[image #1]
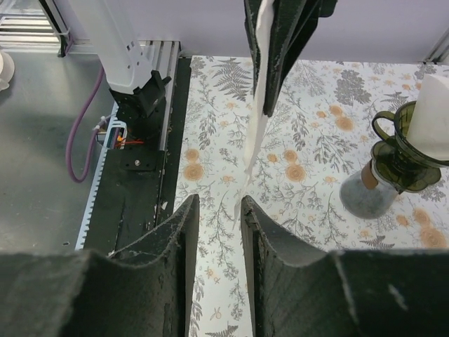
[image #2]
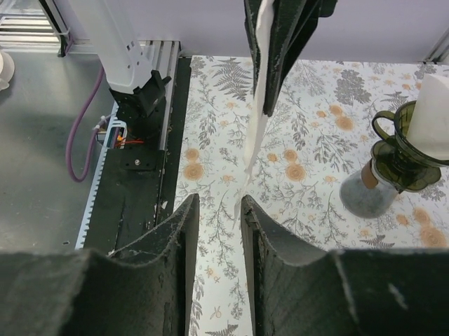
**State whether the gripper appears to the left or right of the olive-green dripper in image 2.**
left

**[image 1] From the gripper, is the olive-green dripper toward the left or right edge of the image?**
right

